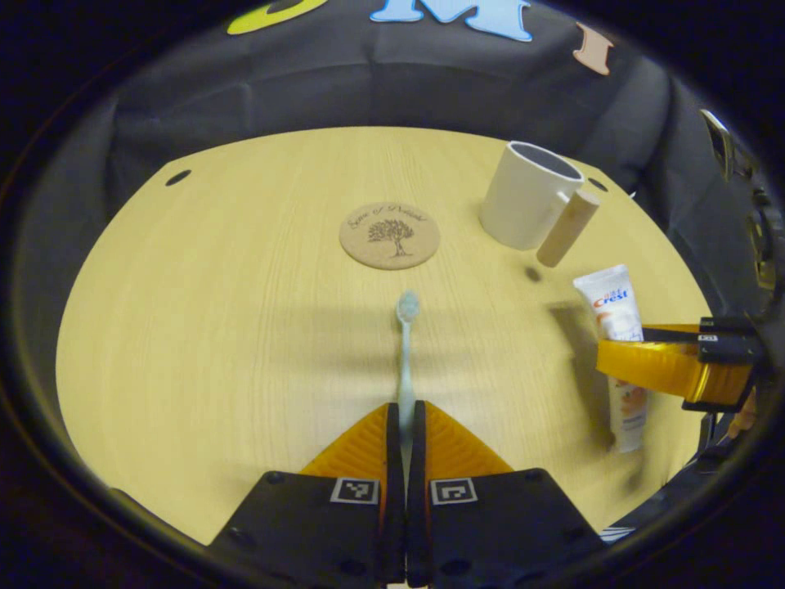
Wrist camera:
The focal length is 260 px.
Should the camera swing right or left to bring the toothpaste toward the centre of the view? right
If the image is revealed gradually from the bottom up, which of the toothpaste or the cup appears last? the cup
